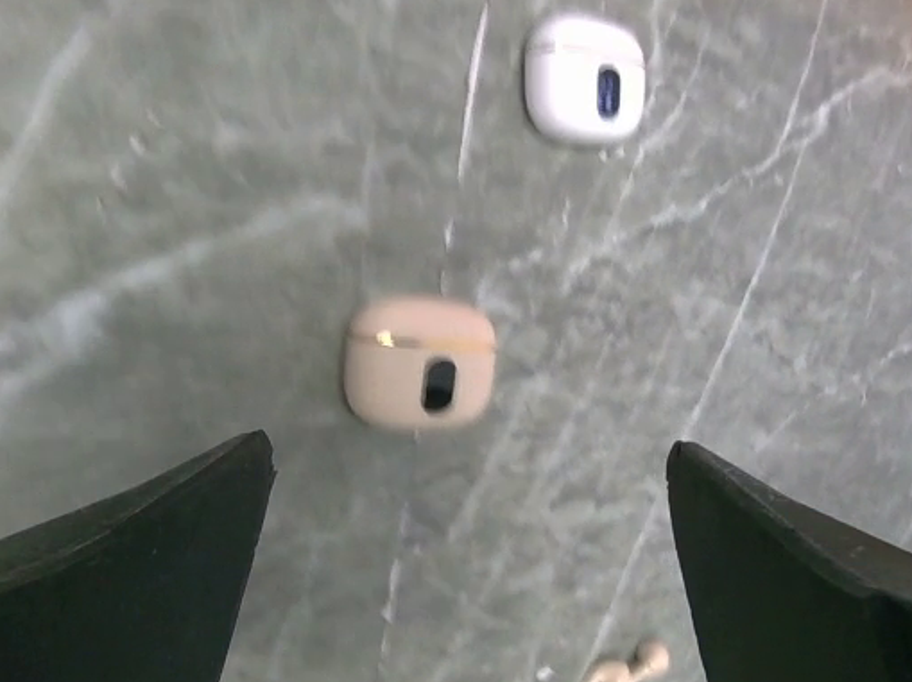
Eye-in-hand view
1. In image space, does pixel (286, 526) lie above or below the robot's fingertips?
Below
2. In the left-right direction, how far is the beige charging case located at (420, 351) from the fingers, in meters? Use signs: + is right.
-0.019
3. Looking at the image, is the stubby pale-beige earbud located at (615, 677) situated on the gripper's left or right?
right
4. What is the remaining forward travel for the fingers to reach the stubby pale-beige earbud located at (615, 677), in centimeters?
1.6
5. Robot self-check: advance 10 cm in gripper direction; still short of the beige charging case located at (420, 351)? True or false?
False
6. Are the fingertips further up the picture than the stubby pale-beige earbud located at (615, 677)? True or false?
True
